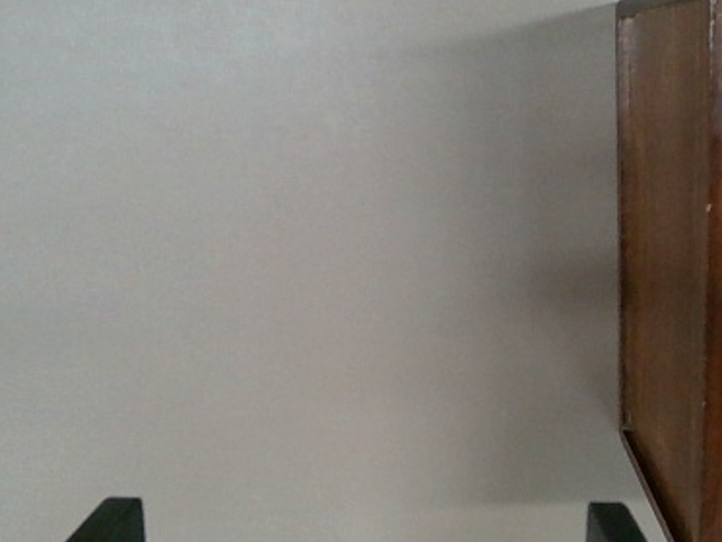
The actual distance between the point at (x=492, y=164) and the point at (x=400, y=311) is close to 14.1cm.
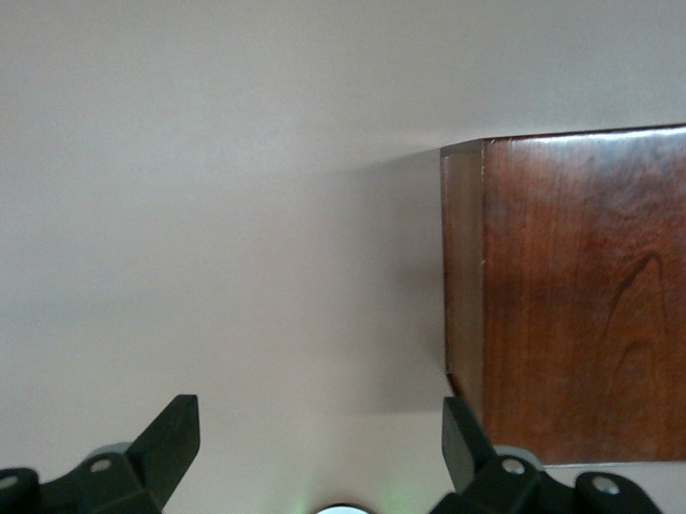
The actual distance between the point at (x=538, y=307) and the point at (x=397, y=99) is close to 33.4cm.
